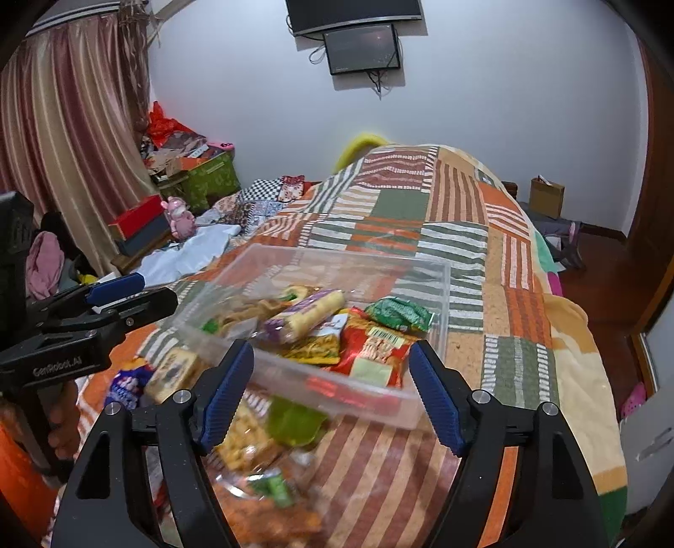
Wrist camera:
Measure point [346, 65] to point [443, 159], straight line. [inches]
38.6 inches
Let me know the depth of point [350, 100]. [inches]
49.7 inches
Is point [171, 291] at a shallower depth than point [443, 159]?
yep
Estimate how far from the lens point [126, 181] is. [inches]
50.6 inches
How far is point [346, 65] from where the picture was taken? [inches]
41.8 inches
